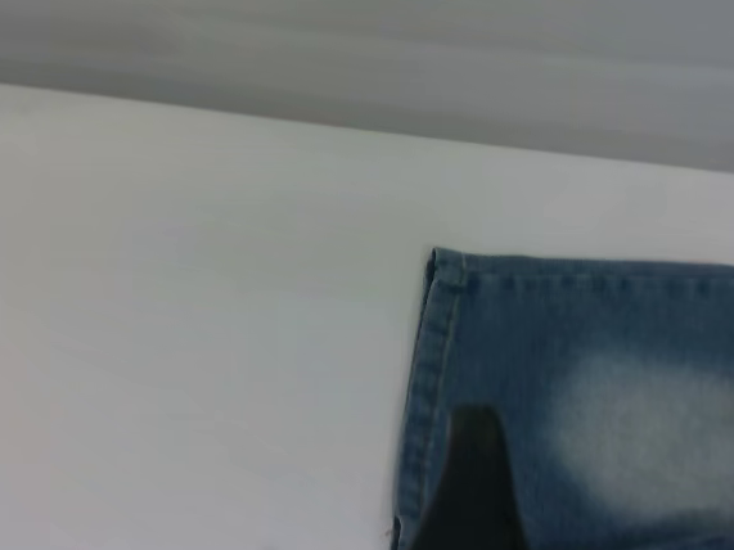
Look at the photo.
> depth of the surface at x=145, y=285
Roughly 45.7 cm.
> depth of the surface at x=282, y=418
Roughly 43.0 cm.
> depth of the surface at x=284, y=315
Roughly 45.8 cm.
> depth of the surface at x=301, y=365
Roughly 44.5 cm.
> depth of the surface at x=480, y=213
Roughly 50.6 cm.
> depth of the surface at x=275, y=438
Roughly 42.4 cm.
